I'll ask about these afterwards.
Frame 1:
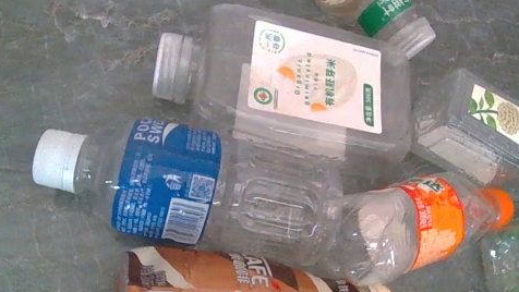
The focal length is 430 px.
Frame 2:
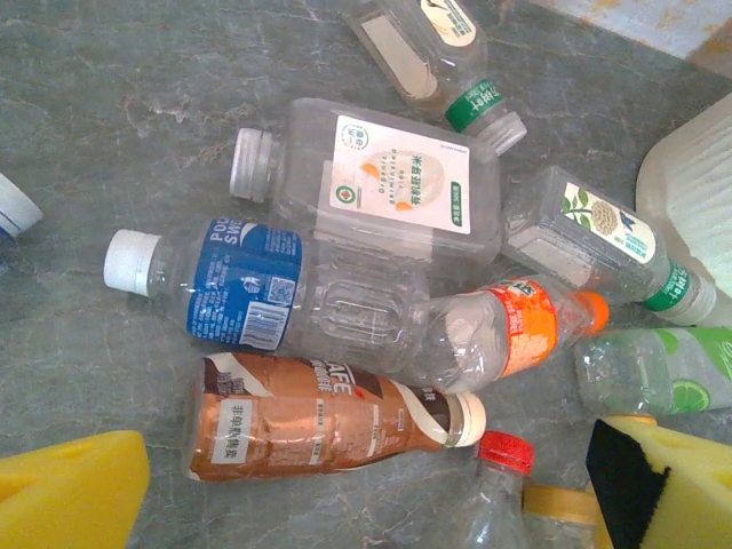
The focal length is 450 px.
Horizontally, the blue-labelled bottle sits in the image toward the left.
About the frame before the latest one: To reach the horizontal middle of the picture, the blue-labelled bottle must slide right.
